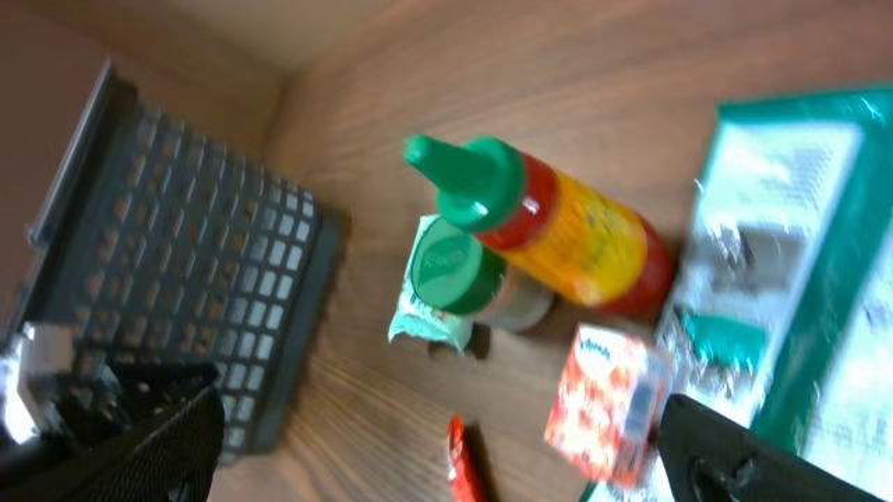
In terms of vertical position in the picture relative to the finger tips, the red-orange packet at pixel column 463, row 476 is further down.
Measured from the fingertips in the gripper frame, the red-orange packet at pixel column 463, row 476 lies 1.4 cm right, 20.4 cm down and 15.0 cm forward.
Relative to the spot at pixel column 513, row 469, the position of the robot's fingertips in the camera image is higher.
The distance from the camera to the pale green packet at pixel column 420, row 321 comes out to 36.2 cm.
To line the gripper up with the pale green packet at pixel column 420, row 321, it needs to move 1.9 cm left.
